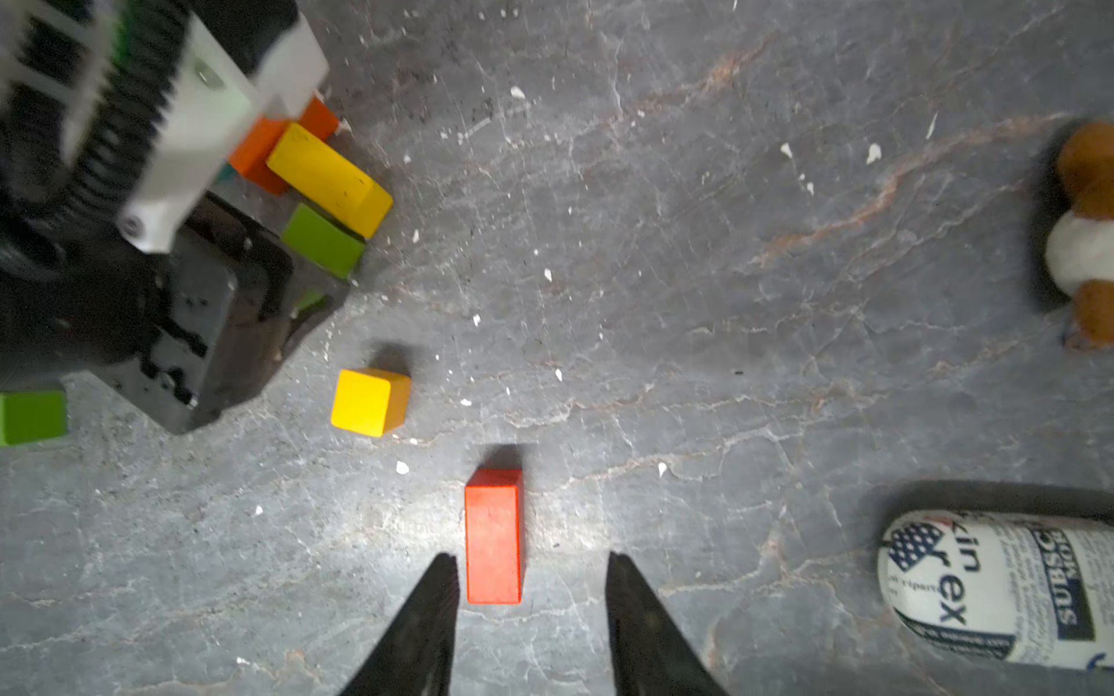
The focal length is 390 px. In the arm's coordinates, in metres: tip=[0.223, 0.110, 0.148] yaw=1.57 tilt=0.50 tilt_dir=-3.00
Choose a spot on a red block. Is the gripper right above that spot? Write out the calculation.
Red block: pixel (493, 491)
Going straight down, the gripper lands at: (561, 447)
Gap right in the image ~ -0.035 m
Gap up in the image ~ -0.017 m
Image right, in the arm's axes = (cos(yaw), sin(yaw)) = (cos(1.57), sin(1.57)) = (0.001, 1.000)
Image up, in the arm's axes = (-sin(yaw), cos(yaw)) = (-1.000, 0.001)
Move = gap right * image right + gap up * image up = -0.035 * (0.001, 1.000) + (-0.017) * (-1.000, 0.001) = (0.017, -0.035) m
New position = tip + move = (0.223, 0.110) + (0.017, -0.035) = (0.240, 0.075) m
Distance to move = sqrt(0.017**2 + (-0.035)**2) = 0.039 m
Lined up (within 0.02 m)? 0.039 >= 0.02, so no
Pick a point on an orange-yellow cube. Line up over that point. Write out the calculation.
Orange-yellow cube: pixel (373, 392)
Going straight down, the gripper lands at: (561, 447)
Gap right in the image ~ -0.101 m
Gap up in the image ~ 0.031 m
Image right, in the arm's axes = (cos(yaw), sin(yaw)) = (cos(1.57), sin(1.57)) = (0.001, 1.000)
Image up, in the arm's axes = (-sin(yaw), cos(yaw)) = (-1.000, 0.001)
Move = gap right * image right + gap up * image up = -0.101 * (0.001, 1.000) + 0.031 * (-1.000, 0.001) = (-0.031, -0.101) m
New position = tip + move = (0.223, 0.110) + (-0.031, -0.101) = (0.192, 0.009) m
Distance to move = sqrt((-0.031)**2 + (-0.101)**2) = 0.106 m
Lined up to begin with (within 0.02 m)? 0.106 >= 0.02, so no
